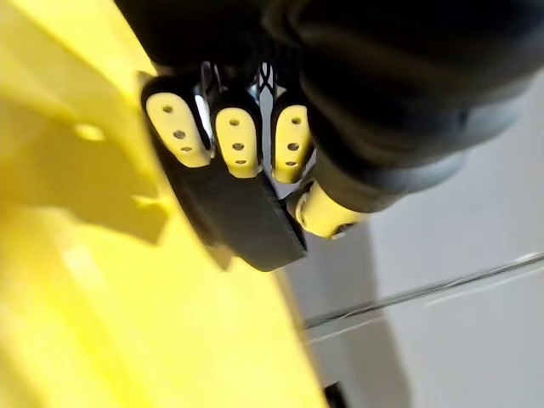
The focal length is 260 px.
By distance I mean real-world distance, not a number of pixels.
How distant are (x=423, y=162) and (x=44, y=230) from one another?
199mm

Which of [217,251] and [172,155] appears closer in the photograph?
[172,155]

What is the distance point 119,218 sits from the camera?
17.2 cm

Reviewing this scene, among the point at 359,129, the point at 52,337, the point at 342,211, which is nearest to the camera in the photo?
the point at 359,129

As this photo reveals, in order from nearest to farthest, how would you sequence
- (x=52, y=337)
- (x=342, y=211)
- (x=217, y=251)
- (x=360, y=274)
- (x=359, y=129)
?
(x=359, y=129) → (x=342, y=211) → (x=52, y=337) → (x=217, y=251) → (x=360, y=274)

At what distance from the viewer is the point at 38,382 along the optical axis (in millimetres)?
135

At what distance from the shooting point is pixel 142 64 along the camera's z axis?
0.170m

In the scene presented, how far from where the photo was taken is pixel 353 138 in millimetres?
65

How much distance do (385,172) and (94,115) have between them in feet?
0.607

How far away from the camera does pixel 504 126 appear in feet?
0.198

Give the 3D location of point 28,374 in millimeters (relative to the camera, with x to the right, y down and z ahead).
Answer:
(-134, 87, 134)

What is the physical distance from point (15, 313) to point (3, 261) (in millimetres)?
29

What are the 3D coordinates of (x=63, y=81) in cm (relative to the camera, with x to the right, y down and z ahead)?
(-13.6, -8.2, 16.1)

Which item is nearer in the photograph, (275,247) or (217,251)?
(275,247)

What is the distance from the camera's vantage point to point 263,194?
14.1cm

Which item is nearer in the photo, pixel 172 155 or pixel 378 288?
pixel 172 155

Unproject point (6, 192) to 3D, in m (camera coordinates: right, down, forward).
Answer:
(-0.156, -0.010, 0.145)

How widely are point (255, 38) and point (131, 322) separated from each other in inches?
7.28

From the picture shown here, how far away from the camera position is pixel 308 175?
0.098 m

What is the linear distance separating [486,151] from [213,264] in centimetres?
83.8

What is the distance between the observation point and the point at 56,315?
5.81 inches

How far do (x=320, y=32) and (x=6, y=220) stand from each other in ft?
0.622

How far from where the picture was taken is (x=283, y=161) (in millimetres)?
98
